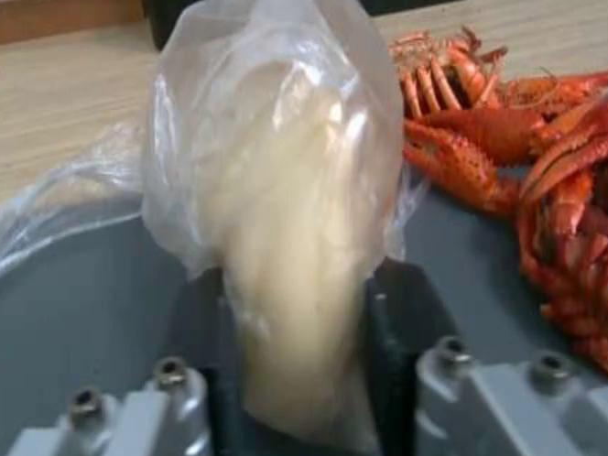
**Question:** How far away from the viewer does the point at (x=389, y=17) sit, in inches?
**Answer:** 11.7

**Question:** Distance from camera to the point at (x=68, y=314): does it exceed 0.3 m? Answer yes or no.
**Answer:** no

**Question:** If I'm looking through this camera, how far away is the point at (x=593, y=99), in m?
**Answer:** 0.166

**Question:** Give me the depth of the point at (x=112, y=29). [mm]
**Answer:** 310

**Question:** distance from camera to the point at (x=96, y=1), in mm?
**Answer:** 303

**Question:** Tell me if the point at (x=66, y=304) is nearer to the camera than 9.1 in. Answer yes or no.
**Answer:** yes

